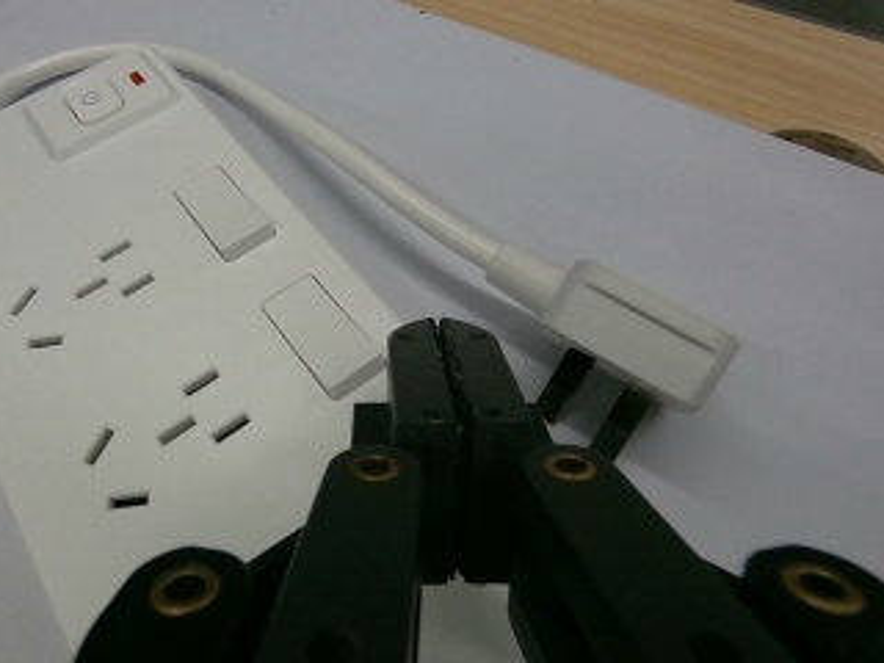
In Hebrew reading order, which of the plug or the power strip would be read last? the power strip
Were this image turned on its side clockwise, would the power strip be shown above or below the plug? above
